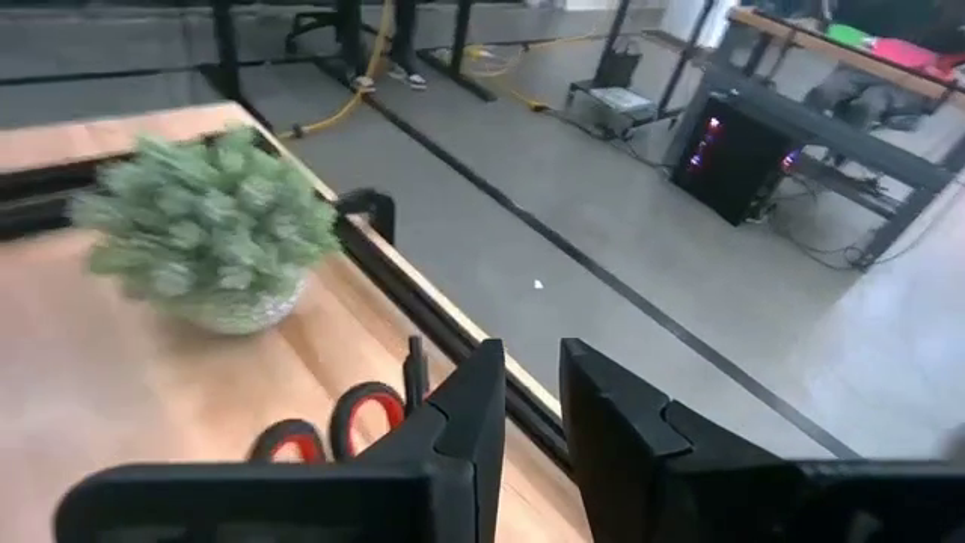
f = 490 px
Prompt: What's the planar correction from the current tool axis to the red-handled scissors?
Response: 8.3 cm to the left, 6.0 cm down

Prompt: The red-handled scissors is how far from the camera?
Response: around 17.8 cm

